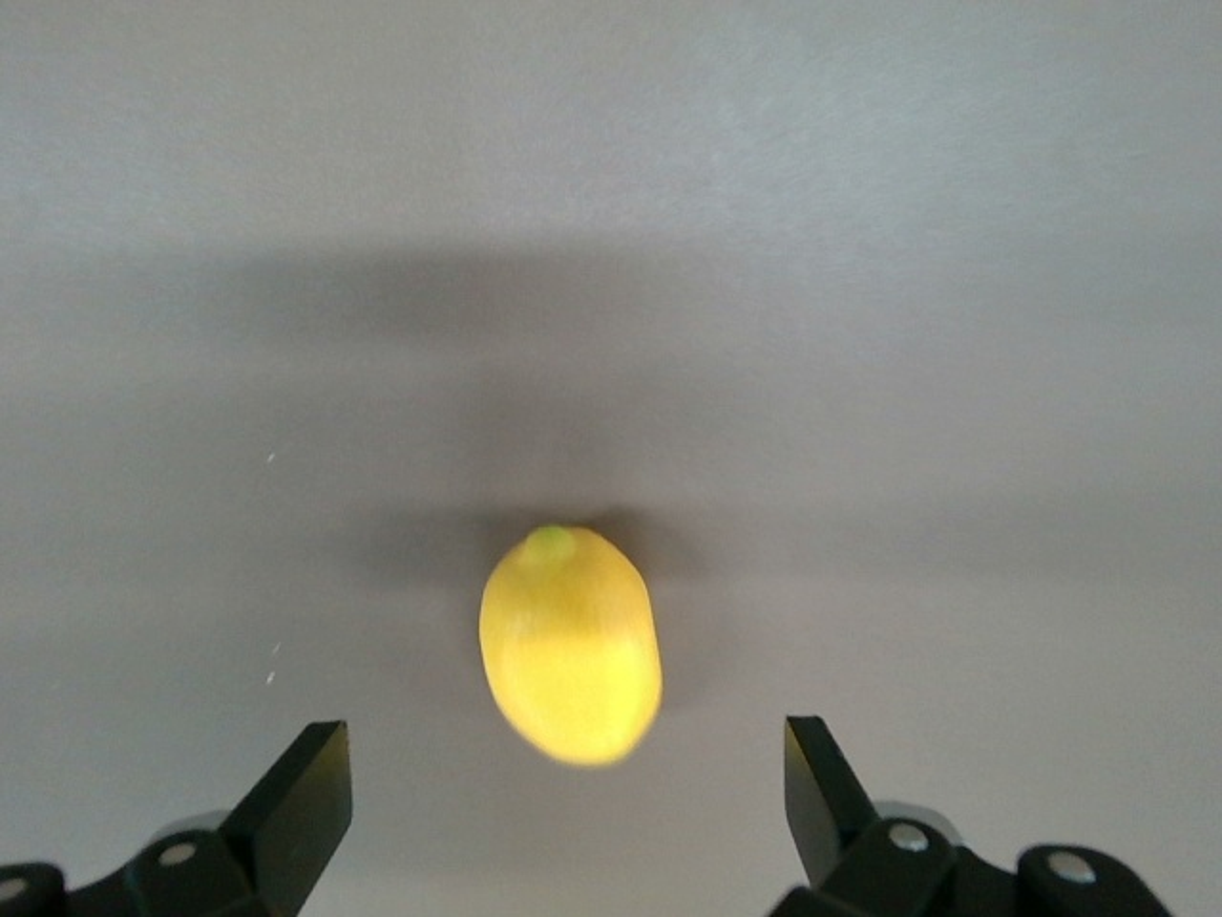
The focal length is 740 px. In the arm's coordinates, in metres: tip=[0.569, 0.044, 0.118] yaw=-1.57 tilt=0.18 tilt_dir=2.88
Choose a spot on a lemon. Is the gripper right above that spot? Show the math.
Lemon: at (569, 644)
Where the gripper would land: (593, 559)
Error right in the picture ≈ -0.007 m
Error up in the picture ≈ -0.021 m
Picture right, in the arm's axes = (cos(yaw), sin(yaw)) = (cos(-1.57), sin(-1.57)) = (0.001, -1.000)
Picture up, in the arm's axes = (-sin(yaw), cos(yaw)) = (1.000, 0.001)
Move = error right · picture right + error up · picture up = -0.007 · (0.001, -1.000) + (-0.021) · (1.000, 0.001) = (-0.021, 0.007) m
Target = tip + move = (0.569, 0.044) + (-0.021, 0.007) = (0.548, 0.051) m
Length of the move = √((-0.021)² + 0.007²) = 0.022 m
Lined up (within 0.02 m)? 0.022 ≥ 0.02, so no
